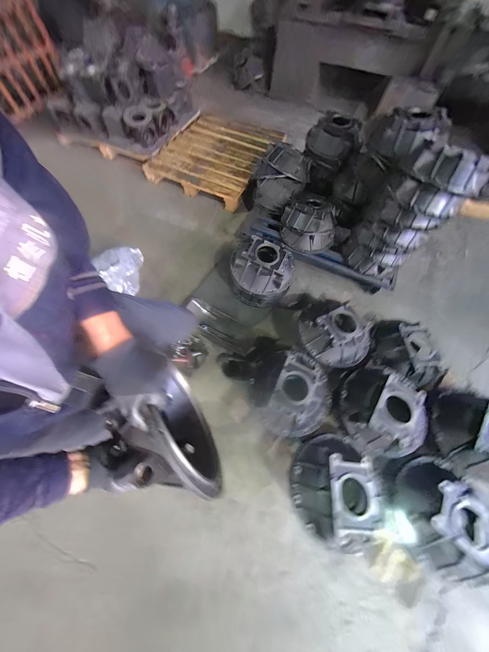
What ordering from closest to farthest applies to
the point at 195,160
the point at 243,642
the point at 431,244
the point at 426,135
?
1. the point at 243,642
2. the point at 426,135
3. the point at 431,244
4. the point at 195,160

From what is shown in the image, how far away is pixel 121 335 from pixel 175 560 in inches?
43.76

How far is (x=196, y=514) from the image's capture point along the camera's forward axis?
963mm

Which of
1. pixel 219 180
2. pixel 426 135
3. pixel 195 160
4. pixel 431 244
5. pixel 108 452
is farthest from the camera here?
pixel 195 160

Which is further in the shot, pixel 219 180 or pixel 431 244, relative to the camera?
pixel 219 180

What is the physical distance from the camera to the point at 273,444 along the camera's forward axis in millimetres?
1016

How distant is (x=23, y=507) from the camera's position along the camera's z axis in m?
0.292

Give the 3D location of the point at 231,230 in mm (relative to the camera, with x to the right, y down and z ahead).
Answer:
(-109, -789, 1698)

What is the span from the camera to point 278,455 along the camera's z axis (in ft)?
3.277

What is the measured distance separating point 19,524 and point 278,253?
1.733 m

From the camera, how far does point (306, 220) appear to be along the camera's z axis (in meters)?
1.360

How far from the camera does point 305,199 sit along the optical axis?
144.4cm

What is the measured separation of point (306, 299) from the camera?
4.777 feet

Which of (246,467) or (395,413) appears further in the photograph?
(246,467)

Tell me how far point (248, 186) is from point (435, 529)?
2.294 m

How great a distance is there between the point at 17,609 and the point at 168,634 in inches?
23.29

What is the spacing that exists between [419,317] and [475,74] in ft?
6.089

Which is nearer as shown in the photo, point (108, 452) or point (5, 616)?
point (108, 452)

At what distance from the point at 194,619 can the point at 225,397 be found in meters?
0.822

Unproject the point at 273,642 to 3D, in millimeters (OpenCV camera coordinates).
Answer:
(109, 1193, 775)

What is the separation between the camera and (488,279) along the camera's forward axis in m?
1.367

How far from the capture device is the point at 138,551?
2.825 ft

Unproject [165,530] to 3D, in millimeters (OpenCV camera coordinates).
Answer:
(-349, 908, 913)
